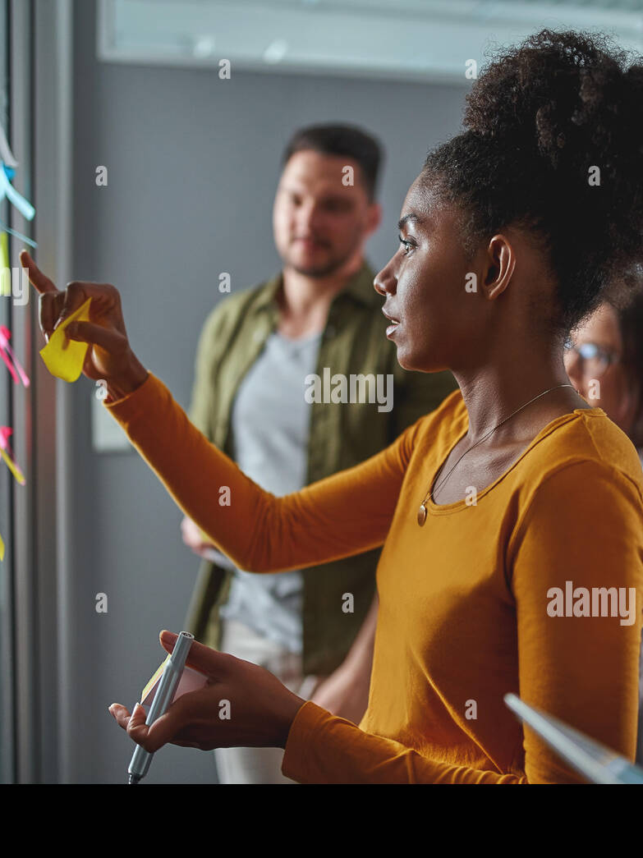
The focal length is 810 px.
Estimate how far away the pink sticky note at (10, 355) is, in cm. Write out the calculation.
Opposite edges: (0, 325), (25, 387)
True span ≈ 7.4 cm
Apparent span = √((25 - 0)² + (387 - 325)²) = 67 px
Depth = focal length × true span / apparent span = 810 × 7.4 / 67 = 89.5 cm
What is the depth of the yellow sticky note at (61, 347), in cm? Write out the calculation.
Opposite edges: (90, 300), (46, 367)
True span ≈ 6.6 cm
Apparent span = √((90 - 46)² + (367 - 300)²) = 80 px
Depth = focal length × true span / apparent span = 810 × 6.6 / 80 = 66.8 cm
